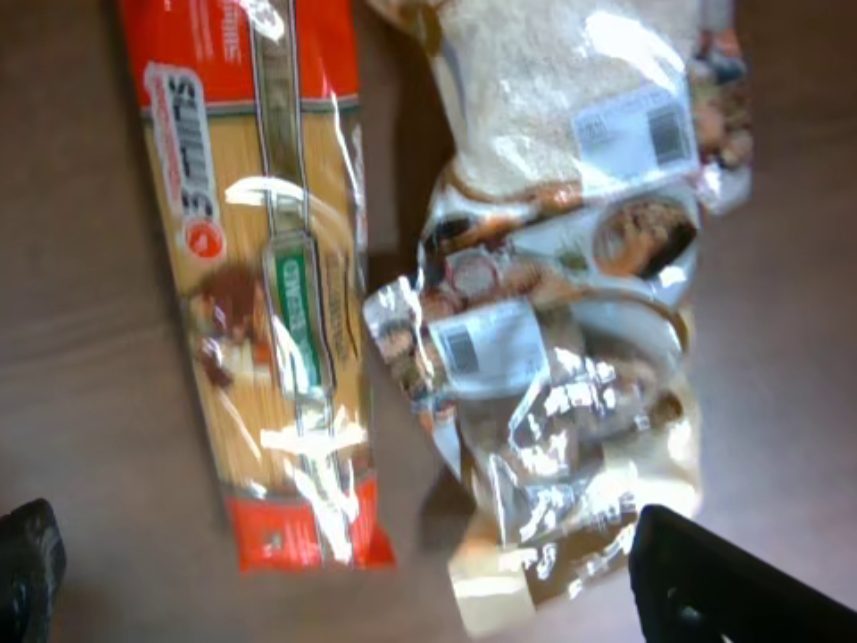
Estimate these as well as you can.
**fingertips to the bag at (243, 65), forward component along the gripper's pointing direction only in m?**
~0.157 meters

**which direction should the robot hand go, and how much, to face the bag at (243, 65) straight on
Measure in m.**
Left: 0.039 meters and up: 0.068 meters

**How much left-right adjustment before the fingers are lined up with the white label at (490, 340) in m?**
Right: 0.065 meters

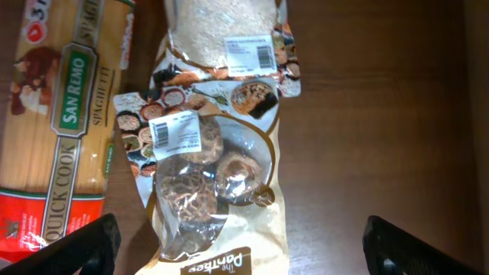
**fingertips to the bag at (197, 122), forward component along the gripper's pointing direction only in m?**
~0.143 meters

**which direction should the robot hand go, and how much, to face the white label at (250, 50) straight on
Measure in m.**
Right: 0.007 meters and up: 0.047 meters

**How much left-right adjustment before the fingers are lined up with the bag at (197, 122) in m?**
Left: 0.042 meters

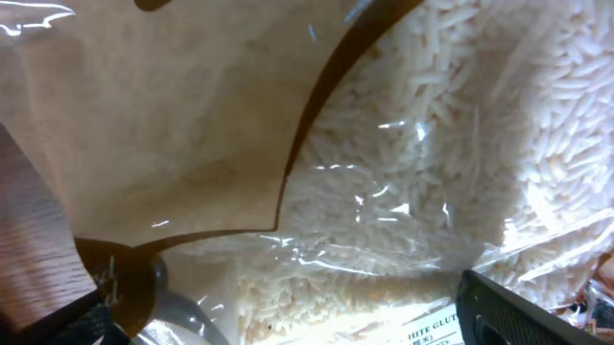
**which direction should the robot hand go, and how much, to face the white label at (434, 330) straight on
Measure in m.**
Right: 0.041 meters and down: 0.015 meters

